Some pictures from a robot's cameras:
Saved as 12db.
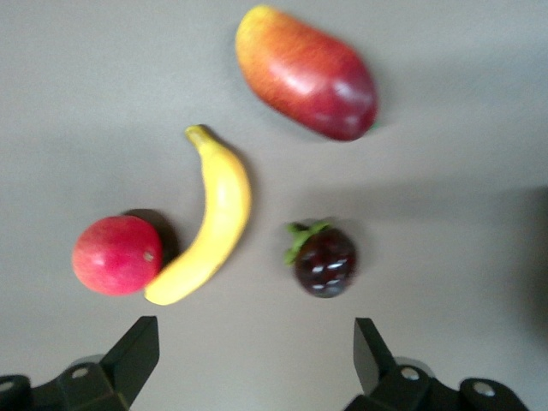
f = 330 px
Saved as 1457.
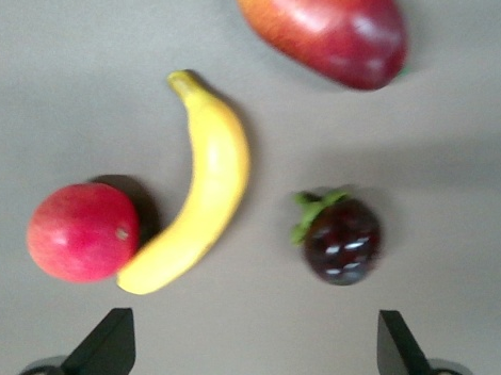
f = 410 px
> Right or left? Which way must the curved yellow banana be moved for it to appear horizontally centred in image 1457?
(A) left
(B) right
(B)
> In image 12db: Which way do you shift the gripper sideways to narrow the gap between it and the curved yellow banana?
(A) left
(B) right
(A)
